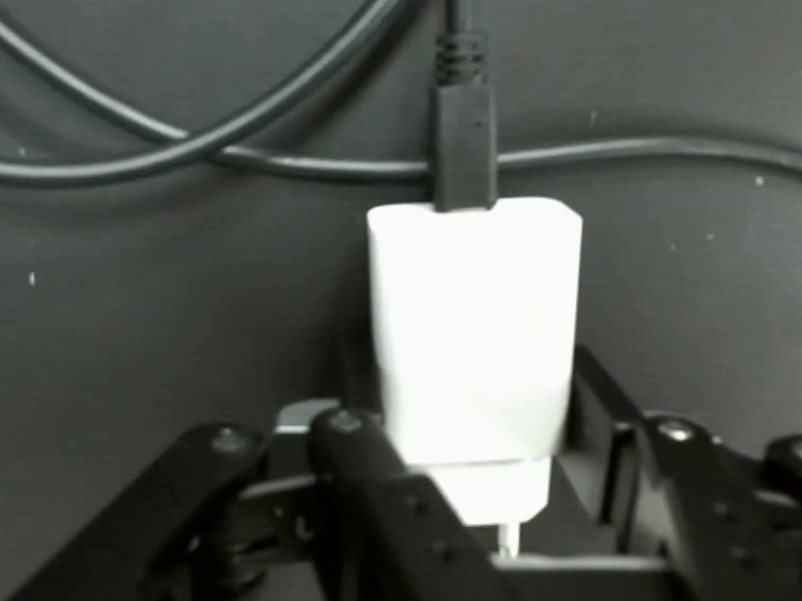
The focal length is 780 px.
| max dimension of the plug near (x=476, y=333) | 0.065m. |
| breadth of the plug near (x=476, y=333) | 0.037m. |
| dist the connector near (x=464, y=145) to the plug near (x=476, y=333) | 0.035m. |
